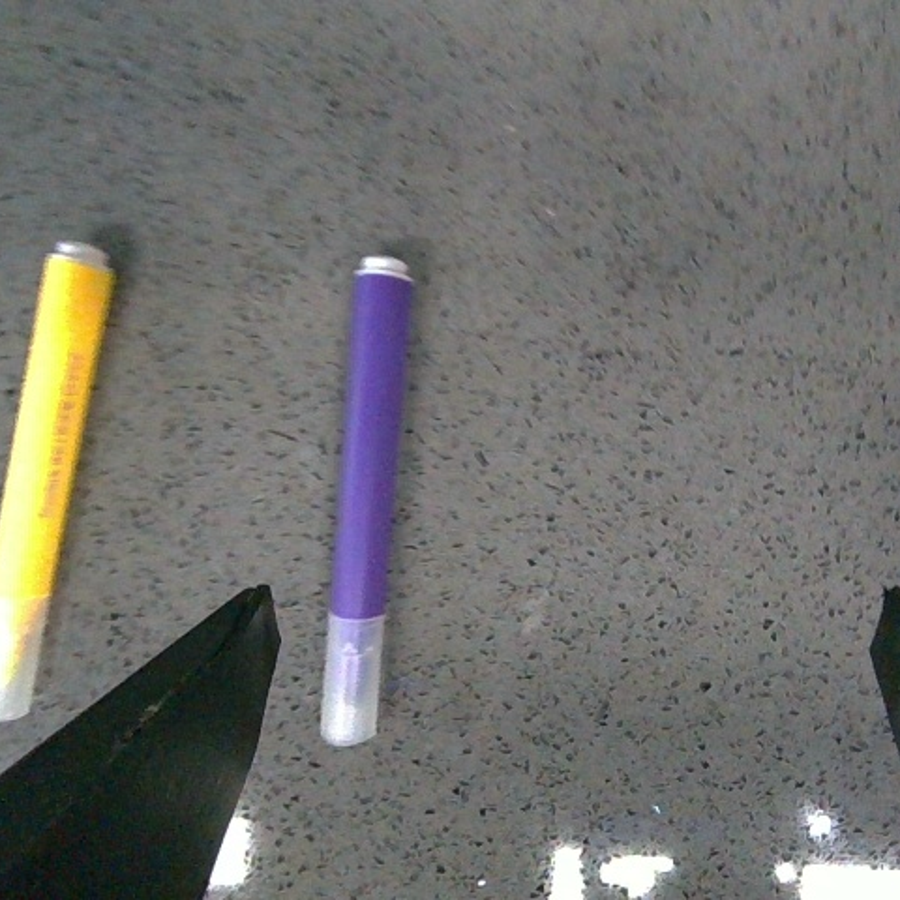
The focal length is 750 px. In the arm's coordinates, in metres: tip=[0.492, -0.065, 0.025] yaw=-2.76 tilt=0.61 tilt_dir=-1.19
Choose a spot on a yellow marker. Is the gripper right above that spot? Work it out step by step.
Yellow marker: pixel (77, 276)
Where the gripper would land: (523, 570)
Offset right in the picture ≈ -0.122 m
Offset up in the picture ≈ 0.077 m
Picture right, in the arm's axes = (cos(yaw), sin(yaw)) = (cos(-2.76), sin(-2.76)) = (-0.928, -0.372)
Picture up, in the arm's axes = (-sin(yaw), cos(yaw)) = (0.372, -0.928)
Move = offset right * picture right + offset up * picture up = -0.122 * (-0.928, -0.372) + 0.077 * (0.372, -0.928) = (0.142, -0.026) m
Goal = tip + move = (0.492, -0.065) + (0.142, -0.026) = (0.634, -0.091) m
Distance to move = sqrt(0.142^2 + (-0.026)^2) = 0.144 m
Lined up (within 0.02 m)? 0.144 >= 0.02, so no
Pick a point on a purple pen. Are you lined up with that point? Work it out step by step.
Purple pen: pixel (381, 280)
Where the gripper would land: (523, 570)
Offset right in the picture ≈ -0.041 m
Offset up in the picture ≈ 0.078 m
Picture right, in the arm's axes = (cos(yaw), sin(yaw)) = (cos(-2.76), sin(-2.76)) = (-0.928, -0.372)
Picture up, in the arm's axes = (-sin(yaw), cos(yaw)) = (0.372, -0.928)
Move = offset right * picture right + offset up * picture up = -0.041 * (-0.928, -0.372) + 0.078 * (0.372, -0.928) = (0.067, -0.057) m
Goal = tip + move = (0.492, -0.065) + (0.067, -0.057) = (0.559, -0.122) m
Distance to move = sqrt(0.067^2 + (-0.057)^2) = 0.088 m
Lined up (within 0.02 m)? 0.088 >= 0.02, so no
